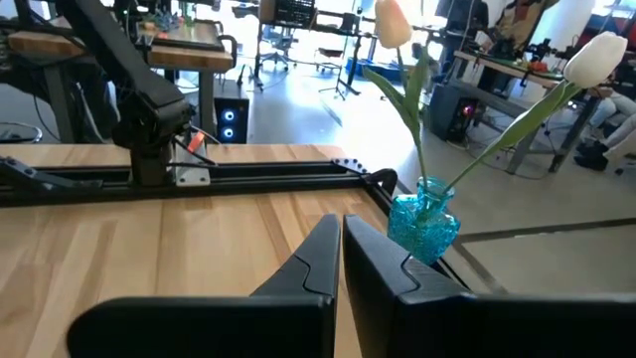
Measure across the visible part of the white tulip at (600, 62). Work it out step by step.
True size ≈ 3.1 cm
Endpoints: (584, 46), (611, 73)
Size in pixels = √((611 − 584)² + (73 − 46)²) = 38 px
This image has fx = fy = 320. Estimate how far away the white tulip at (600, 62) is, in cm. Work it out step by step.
Distance = focal length × true size / size in pixels = 320 × 3.1 / 38 = 26.1 cm
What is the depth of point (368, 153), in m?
2.808
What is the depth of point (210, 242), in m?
0.428
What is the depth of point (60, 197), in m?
0.437
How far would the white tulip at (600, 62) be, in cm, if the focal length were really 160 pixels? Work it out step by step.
Distance = focal length × true size / size in pixels = 160 × 3.1 / 38 = 13.1 cm
